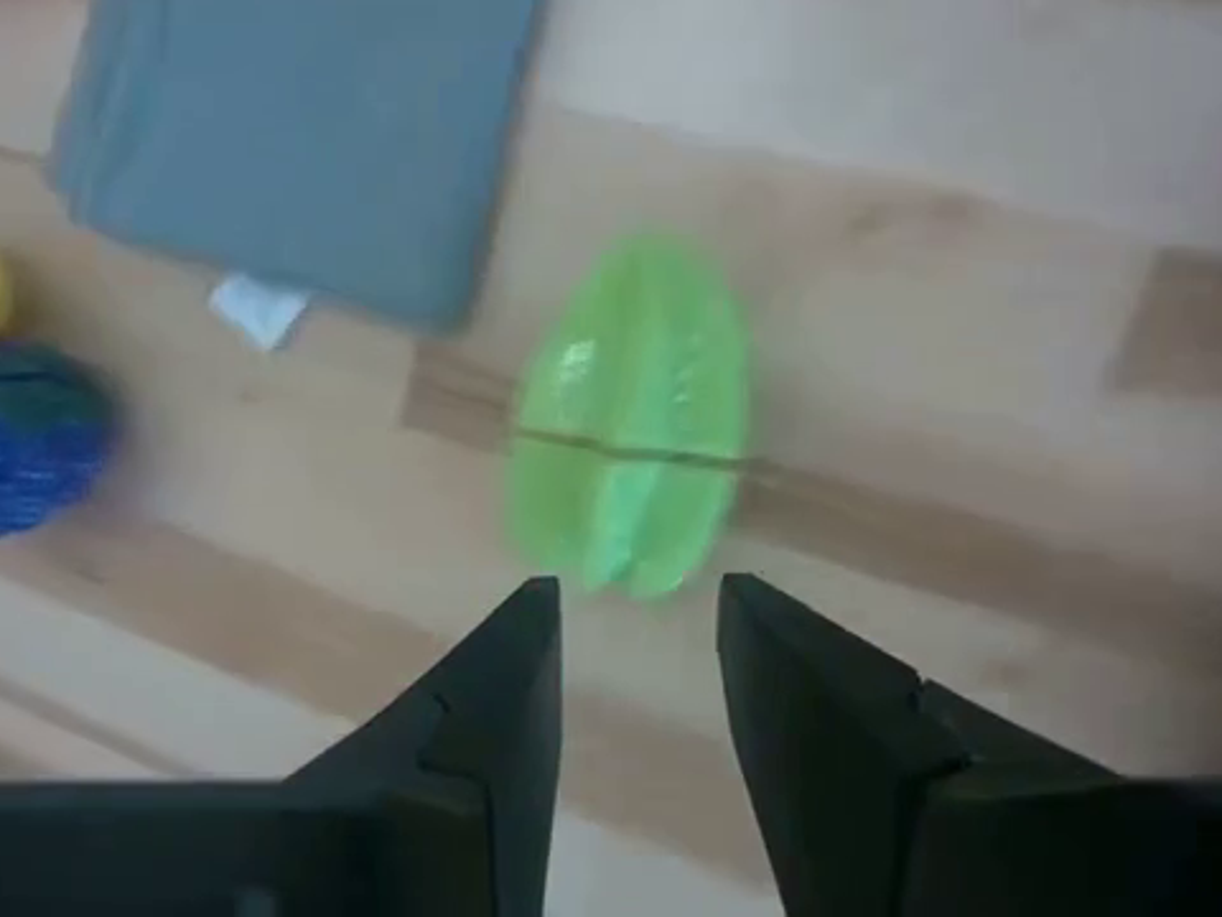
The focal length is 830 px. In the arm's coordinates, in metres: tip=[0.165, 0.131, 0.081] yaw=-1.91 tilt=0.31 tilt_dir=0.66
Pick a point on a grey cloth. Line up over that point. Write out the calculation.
Grey cloth: at (286, 126)
Spot straight below the gripper: (698, 493)
Gap right in the picture ~ -0.106 m
Gap up in the picture ~ 0.081 m
Picture right, in the arm's axes = (cos(yaw), sin(yaw)) = (cos(-1.91), sin(-1.91)) = (-0.333, -0.943)
Picture up, in the arm's axes = (-sin(yaw), cos(yaw)) = (0.943, -0.333)
Move = gap right * picture right + gap up * picture up = -0.106 * (-0.333, -0.943) + 0.081 * (0.943, -0.333) = (0.112, 0.073) m
Goal = tip + move = (0.165, 0.131) + (0.112, 0.073) = (0.277, 0.204) m
Length of the move = sqrt(0.112**2 + 0.073**2) = 0.134 m
Lined up before moving (within 0.02 m)? 0.134 >= 0.02, so no
